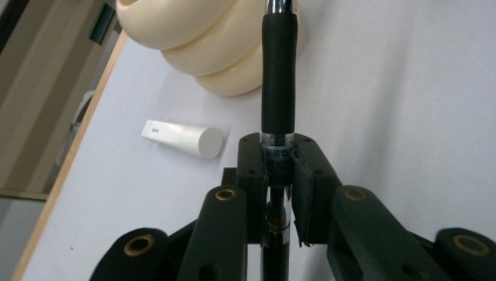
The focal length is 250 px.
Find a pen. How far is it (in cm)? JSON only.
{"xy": [279, 75], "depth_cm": 8.3}
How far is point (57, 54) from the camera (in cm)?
123.2
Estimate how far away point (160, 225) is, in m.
0.219
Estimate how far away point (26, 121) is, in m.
1.142
